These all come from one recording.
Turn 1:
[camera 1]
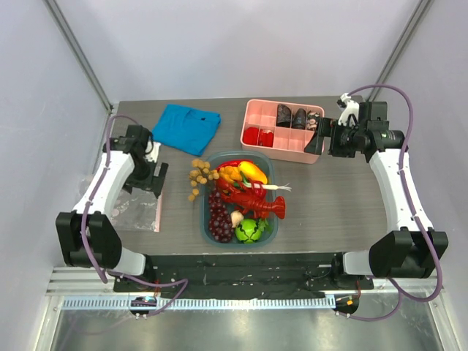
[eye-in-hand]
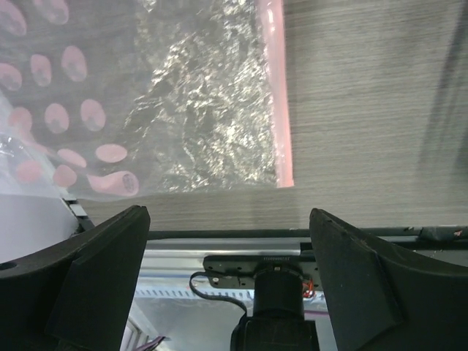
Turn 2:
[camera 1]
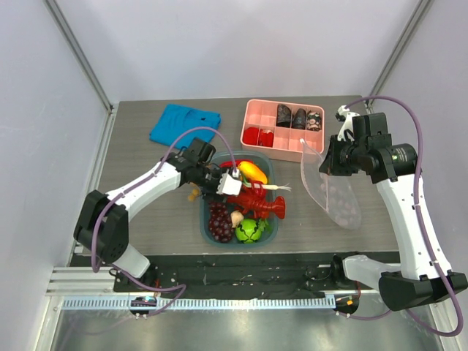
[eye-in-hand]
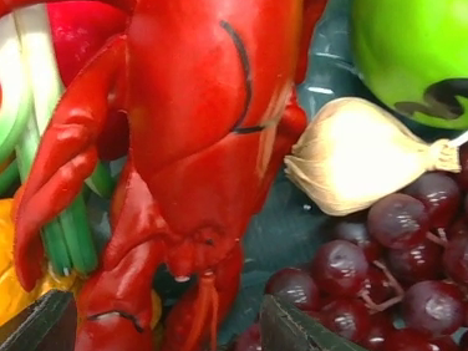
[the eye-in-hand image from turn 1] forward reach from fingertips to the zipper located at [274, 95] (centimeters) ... 11.4
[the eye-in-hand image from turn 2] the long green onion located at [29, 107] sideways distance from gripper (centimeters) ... 3.3 left
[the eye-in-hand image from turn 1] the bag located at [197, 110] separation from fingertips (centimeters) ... 12.8
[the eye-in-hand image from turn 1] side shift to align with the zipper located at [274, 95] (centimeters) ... 3.6 right
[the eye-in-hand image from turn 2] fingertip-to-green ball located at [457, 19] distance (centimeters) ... 11.8
